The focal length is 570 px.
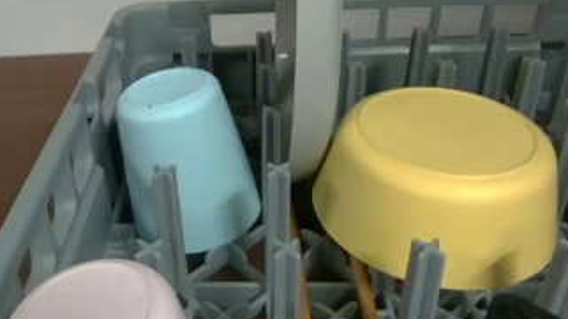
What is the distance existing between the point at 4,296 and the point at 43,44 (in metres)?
0.467

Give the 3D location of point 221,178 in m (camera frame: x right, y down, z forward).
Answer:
(-0.034, 0.010, 0.308)

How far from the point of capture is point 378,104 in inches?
12.14

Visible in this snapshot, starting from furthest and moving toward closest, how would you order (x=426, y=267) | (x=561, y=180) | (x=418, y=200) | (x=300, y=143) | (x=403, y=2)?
(x=403, y=2) > (x=561, y=180) > (x=300, y=143) > (x=418, y=200) > (x=426, y=267)

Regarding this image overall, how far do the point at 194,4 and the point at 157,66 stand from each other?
2.34 inches

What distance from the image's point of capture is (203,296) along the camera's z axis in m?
0.306

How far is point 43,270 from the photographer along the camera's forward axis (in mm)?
239

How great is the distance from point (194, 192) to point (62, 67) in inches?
13.67

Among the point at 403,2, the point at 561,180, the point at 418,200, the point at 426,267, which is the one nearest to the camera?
the point at 426,267

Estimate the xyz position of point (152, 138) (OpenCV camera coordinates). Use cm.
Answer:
(-6.6, -1.1, 28.2)

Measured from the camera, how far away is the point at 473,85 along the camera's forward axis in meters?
0.481

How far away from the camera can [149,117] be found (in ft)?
0.921

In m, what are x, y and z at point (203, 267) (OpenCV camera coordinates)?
(-0.045, 0.059, 0.319)

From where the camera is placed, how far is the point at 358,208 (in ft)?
0.901

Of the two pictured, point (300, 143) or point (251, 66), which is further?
point (251, 66)

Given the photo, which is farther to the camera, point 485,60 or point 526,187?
point 485,60

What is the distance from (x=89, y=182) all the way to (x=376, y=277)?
0.159 m

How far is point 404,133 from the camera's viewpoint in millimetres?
285

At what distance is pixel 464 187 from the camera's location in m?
0.255

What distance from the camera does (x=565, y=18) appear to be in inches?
18.17

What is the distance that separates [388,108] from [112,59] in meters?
0.185

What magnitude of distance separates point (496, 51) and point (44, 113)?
0.379m
